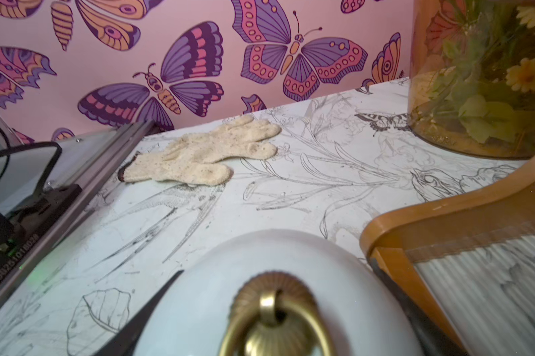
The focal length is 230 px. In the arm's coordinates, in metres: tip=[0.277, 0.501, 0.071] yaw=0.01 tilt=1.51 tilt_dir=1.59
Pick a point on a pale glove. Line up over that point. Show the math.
Pale glove: pixel (185, 162)
Going straight down, the gripper lands at: (297, 352)
Error right in the image ≈ -0.132 m
Error up in the image ≈ 0.194 m
Image right, in the arm's axes = (cos(yaw), sin(yaw)) = (cos(0.01), sin(0.01)) = (1.000, 0.010)
Image up, in the arm's axes = (-sin(yaw), cos(yaw)) = (-0.010, 1.000)
Move = error right × image right + error up × image up = -0.132 × (1.000, 0.010) + 0.194 × (-0.010, 1.000) = (-0.134, 0.193) m
Goal = tip + move = (0.277, 0.501) + (-0.134, 0.193) = (0.143, 0.694) m
Length of the move = √((-0.134)² + 0.193²) = 0.235 m
Lined up to begin with (within 0.02 m)? 0.235 ≥ 0.02, so no
